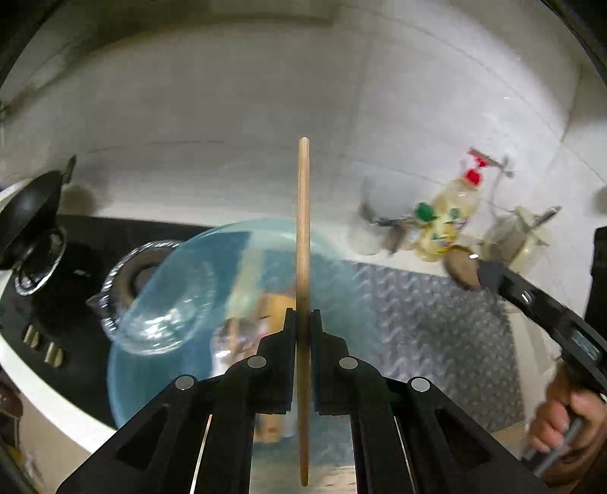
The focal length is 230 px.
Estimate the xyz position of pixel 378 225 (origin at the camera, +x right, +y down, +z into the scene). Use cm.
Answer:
(14.2, -6.0, 42.6)

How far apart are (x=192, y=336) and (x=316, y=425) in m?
0.212

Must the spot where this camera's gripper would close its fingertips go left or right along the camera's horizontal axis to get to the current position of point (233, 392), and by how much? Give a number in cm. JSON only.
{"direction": "left", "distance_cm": 2.2}

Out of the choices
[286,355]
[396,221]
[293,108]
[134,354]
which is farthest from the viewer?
[396,221]

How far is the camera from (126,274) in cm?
30.9

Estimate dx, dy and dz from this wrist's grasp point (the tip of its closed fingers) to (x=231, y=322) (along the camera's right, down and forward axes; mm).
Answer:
(-90, 48, 148)

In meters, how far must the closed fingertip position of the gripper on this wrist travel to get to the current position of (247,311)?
0.234

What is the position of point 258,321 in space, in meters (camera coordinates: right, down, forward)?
(-0.060, 0.088, 0.305)

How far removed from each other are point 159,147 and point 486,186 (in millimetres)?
774

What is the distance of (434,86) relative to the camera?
0.292 metres

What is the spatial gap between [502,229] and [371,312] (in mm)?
495

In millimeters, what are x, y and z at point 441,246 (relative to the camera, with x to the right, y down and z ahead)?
(311, -24, 461)

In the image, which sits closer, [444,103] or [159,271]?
[159,271]

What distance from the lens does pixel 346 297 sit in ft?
1.306

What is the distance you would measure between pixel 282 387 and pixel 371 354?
303 millimetres

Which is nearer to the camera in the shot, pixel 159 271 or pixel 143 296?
pixel 143 296

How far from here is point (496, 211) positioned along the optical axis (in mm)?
481

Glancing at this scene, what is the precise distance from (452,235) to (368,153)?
0.251 m

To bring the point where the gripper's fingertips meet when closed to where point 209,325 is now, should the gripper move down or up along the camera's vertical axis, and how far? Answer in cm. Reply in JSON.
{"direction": "down", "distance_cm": 6.6}

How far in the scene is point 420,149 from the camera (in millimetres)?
396

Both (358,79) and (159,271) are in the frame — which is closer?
(159,271)

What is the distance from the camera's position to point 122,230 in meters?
0.411

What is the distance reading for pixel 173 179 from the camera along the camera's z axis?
0.456 metres

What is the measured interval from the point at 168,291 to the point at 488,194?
73.3 cm

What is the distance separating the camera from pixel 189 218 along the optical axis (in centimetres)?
46.7

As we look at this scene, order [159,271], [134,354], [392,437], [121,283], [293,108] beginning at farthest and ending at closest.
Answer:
[293,108] → [121,283] → [134,354] → [159,271] → [392,437]

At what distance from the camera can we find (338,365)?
7.8cm
